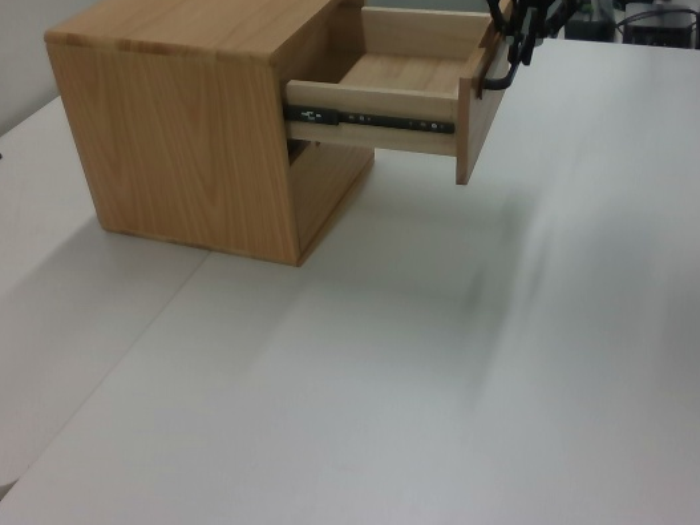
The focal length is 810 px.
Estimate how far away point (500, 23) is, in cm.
105.6
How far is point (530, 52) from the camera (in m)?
1.079
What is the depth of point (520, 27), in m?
1.059
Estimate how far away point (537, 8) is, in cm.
104.8
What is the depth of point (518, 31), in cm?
106.2
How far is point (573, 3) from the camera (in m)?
1.045
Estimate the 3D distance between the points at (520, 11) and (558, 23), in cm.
5.7
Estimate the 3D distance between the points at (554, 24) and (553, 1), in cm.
3.0
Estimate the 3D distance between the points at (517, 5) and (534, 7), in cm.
2.3
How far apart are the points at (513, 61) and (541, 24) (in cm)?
5.9
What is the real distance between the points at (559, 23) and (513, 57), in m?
0.073
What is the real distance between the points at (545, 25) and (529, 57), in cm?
4.5
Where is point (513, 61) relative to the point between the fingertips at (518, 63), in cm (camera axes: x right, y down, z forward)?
-1.0, 0.1, -1.3
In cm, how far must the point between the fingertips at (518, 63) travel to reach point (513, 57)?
1.7
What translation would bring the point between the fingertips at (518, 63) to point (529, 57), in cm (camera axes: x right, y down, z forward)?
1.1, -0.4, -1.5
